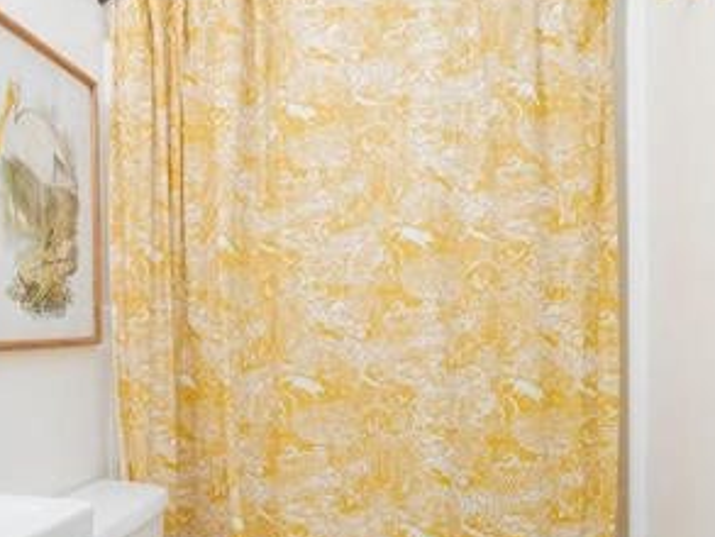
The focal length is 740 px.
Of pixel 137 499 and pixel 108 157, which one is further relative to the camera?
pixel 108 157

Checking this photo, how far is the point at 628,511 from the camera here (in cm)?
165

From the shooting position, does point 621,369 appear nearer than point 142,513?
No

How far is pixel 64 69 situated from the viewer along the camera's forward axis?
1.57 metres

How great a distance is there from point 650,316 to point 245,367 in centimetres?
85

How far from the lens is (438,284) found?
5.44 ft

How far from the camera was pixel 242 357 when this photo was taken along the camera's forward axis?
66.5 inches

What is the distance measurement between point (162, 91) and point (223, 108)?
0.16 metres

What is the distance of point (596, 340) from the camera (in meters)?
1.64

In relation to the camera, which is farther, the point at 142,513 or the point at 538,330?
the point at 538,330

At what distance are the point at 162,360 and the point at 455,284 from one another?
0.68m

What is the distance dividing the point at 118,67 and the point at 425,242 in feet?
2.73

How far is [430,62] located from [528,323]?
597mm

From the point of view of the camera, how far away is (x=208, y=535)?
1.68 meters

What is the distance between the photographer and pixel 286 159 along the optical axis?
1.72 metres

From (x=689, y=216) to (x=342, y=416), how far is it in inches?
29.6

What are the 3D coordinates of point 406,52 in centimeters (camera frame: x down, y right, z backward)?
(-46, 9, -172)

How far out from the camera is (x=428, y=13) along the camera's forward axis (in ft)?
5.65

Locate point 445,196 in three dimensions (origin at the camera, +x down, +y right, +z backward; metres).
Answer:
(-0.15, 0.17, -1.68)

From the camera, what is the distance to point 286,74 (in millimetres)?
1742

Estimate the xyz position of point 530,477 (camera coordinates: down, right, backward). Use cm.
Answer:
(44, 35, -162)
